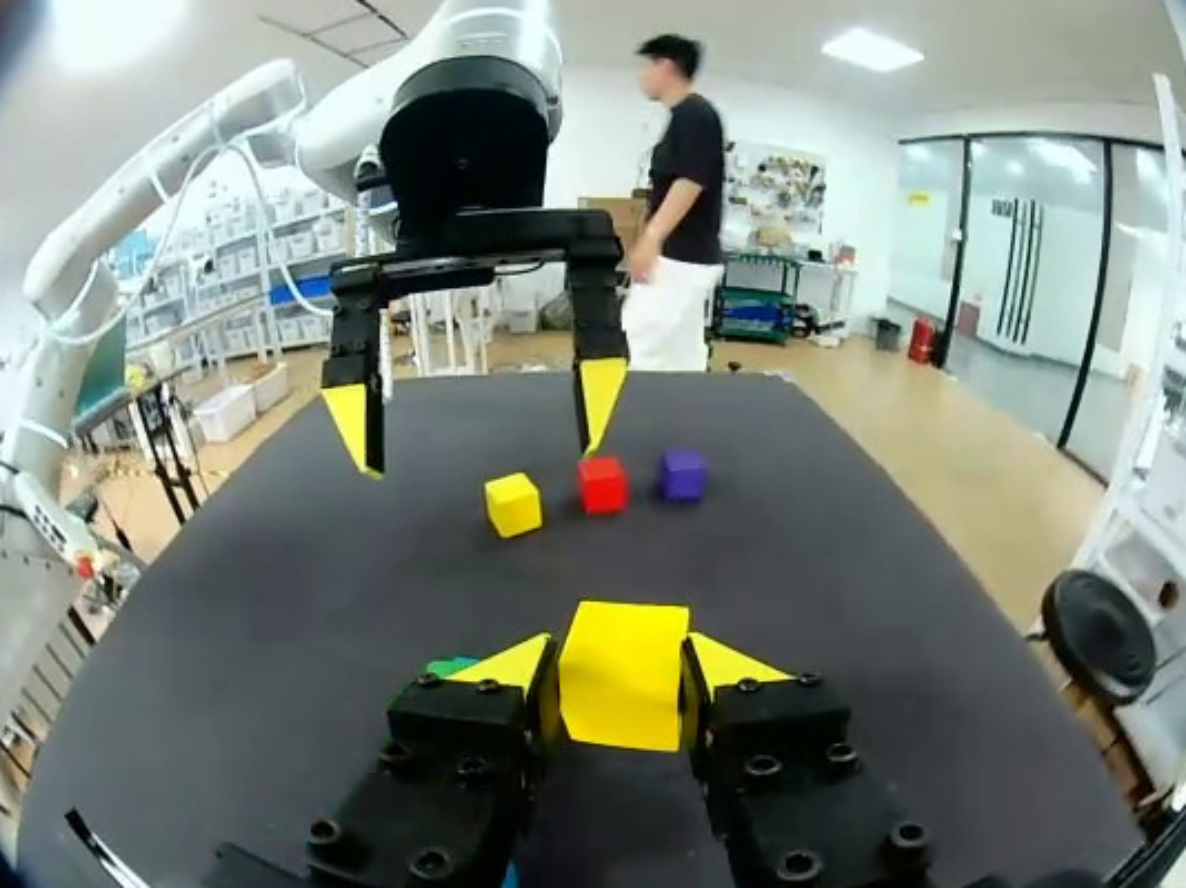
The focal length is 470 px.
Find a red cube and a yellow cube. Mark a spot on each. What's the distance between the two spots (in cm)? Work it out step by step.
Red cube: pixel (600, 473), depth ≈ 34.5 cm
Yellow cube: pixel (511, 498), depth ≈ 31.3 cm
Offset across the image ≈ 6.1 cm
Depth offset = 34.5 - 31.3 = 3.2 cm
Total distance = √(offset across the image² + depth offset²) = √(6.1² + 3.2²) = 6.9 cm
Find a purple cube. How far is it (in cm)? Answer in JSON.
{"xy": [682, 469], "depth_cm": 35.9}
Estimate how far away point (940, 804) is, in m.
0.142
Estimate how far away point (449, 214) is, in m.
0.176
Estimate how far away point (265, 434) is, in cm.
214.0
